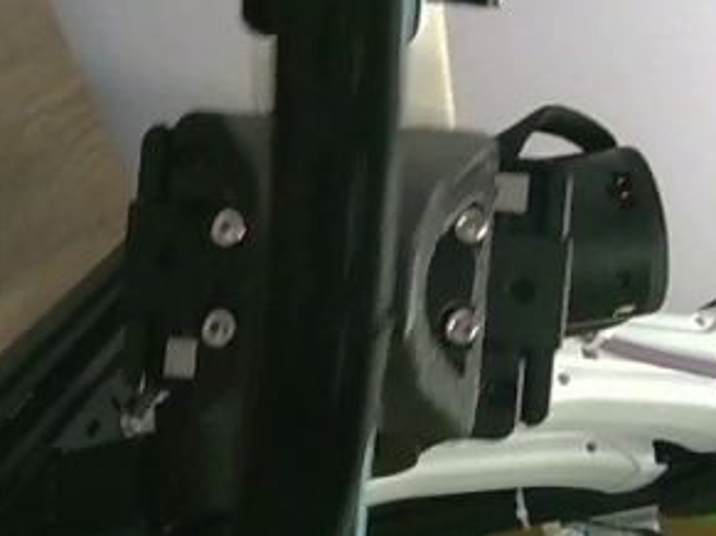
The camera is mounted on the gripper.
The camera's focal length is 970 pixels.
Of pixel (665, 237) and pixel (685, 325), the one with the larger depth is pixel (685, 325).
The vector from pixel (685, 325) to pixel (146, 529) has a length of 11.2in.
A string stretched from pixel (84, 500) to pixel (434, 94) would measure 13.8in.
The actual distance between pixel (262, 524) and pixel (665, 237) is close to 8.7in.
The camera's distance to pixel (139, 84) comes out to 29.9in.
Relative to the camera, pixel (434, 94) sits at a depth of 9.1in.
